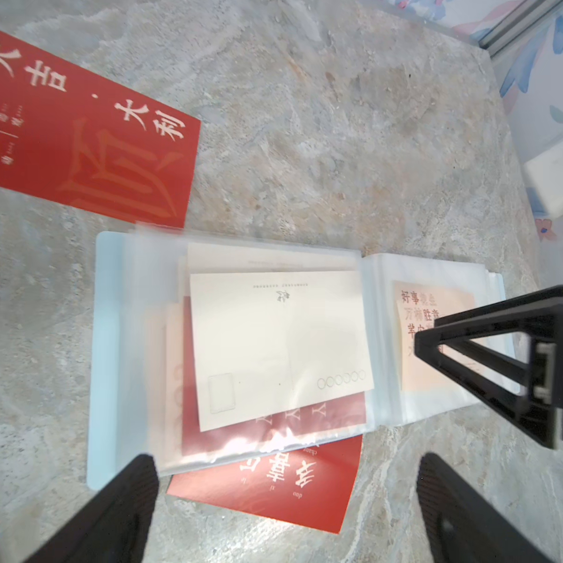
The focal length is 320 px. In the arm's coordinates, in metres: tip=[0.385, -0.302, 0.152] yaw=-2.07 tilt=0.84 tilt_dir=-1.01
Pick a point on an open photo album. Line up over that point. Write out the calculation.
Open photo album: pixel (109, 342)
Where the gripper would land: (199, 415)
Error right in the picture: about -0.053 m
Error up in the picture: about 0.042 m
Picture right, in the arm's axes = (cos(yaw), sin(yaw)) = (cos(-2.07), sin(-2.07)) = (-0.479, -0.878)
Picture up, in the arm's axes = (-sin(yaw), cos(yaw)) = (0.878, -0.479)
Move = error right * picture right + error up * picture up = -0.053 * (-0.479, -0.878) + 0.042 * (0.878, -0.479) = (0.062, 0.026) m
New position = tip + move = (0.385, -0.302) + (0.062, 0.026) = (0.447, -0.276) m
Length of the move = sqrt(0.062^2 + 0.026^2) = 0.067 m
Lined up before the move (within 0.02 m)? 0.067 >= 0.02, so no
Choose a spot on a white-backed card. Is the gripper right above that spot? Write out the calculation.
White-backed card: pixel (278, 342)
Where the gripper would land: (199, 415)
Error right in the picture: about 0.053 m
Error up in the picture: about 0.043 m
Picture right, in the arm's axes = (cos(yaw), sin(yaw)) = (cos(-2.07), sin(-2.07)) = (-0.479, -0.878)
Picture up, in the arm's axes = (-sin(yaw), cos(yaw)) = (0.878, -0.479)
Move = error right * picture right + error up * picture up = 0.053 * (-0.479, -0.878) + 0.043 * (0.878, -0.479) = (0.012, -0.067) m
New position = tip + move = (0.385, -0.302) + (0.012, -0.067) = (0.397, -0.369) m
Length of the move = sqrt(0.012^2 + (-0.067)^2) = 0.068 m
Lined up (within 0.02 m)? 0.068 >= 0.02, so no
